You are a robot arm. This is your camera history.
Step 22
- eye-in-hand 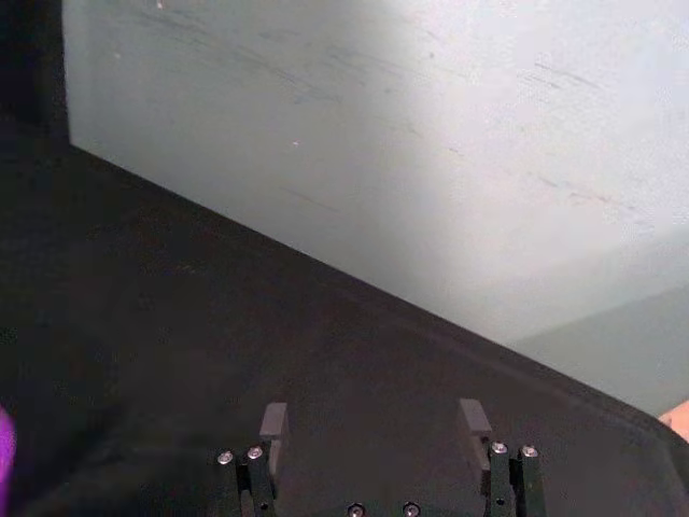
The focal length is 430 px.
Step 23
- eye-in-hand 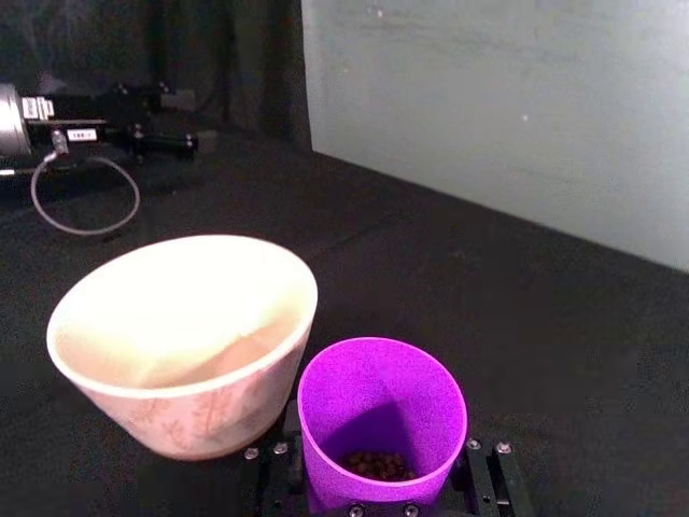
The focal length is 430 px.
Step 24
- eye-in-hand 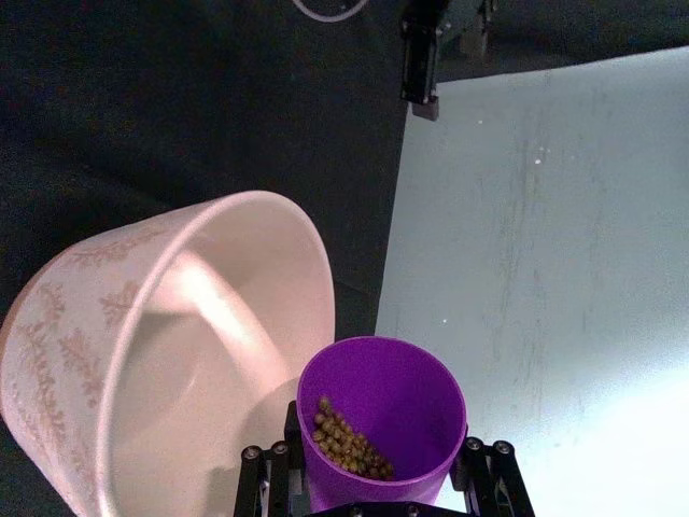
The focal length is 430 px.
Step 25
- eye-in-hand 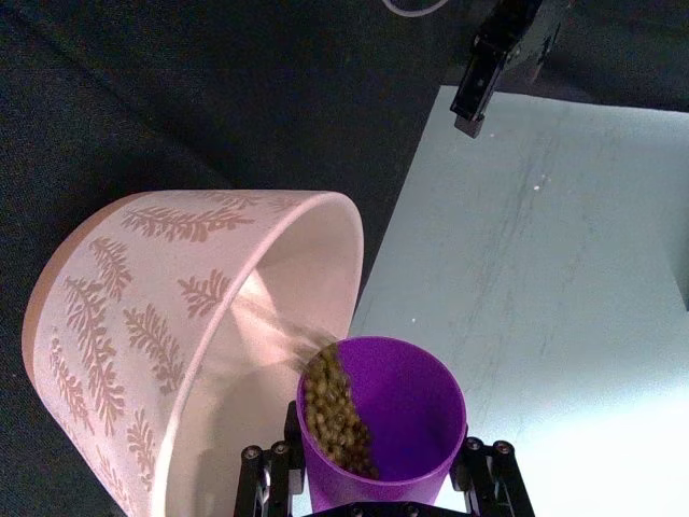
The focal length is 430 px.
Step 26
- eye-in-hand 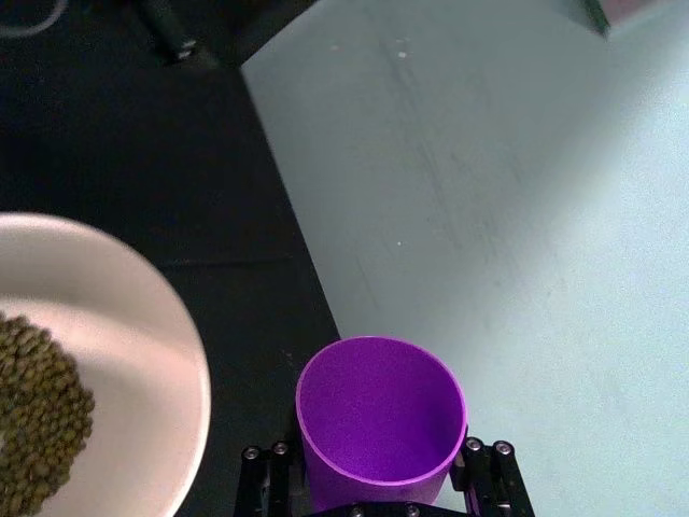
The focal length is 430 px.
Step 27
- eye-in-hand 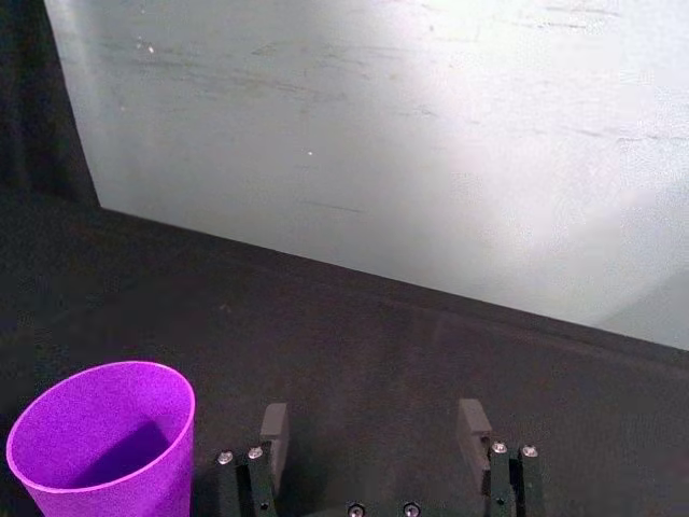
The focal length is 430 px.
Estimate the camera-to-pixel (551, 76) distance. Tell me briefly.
The camera is 56.8 centimetres from pixel (551, 76).
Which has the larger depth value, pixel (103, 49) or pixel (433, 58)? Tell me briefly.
Looks like pixel (103, 49).
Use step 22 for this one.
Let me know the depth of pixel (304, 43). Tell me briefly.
69.1 centimetres or so.
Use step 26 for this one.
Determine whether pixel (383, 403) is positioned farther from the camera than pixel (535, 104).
No.
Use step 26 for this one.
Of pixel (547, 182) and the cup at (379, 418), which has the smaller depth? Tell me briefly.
The cup at (379, 418) is closer.
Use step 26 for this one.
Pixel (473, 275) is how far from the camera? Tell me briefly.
73.9 centimetres from the camera.
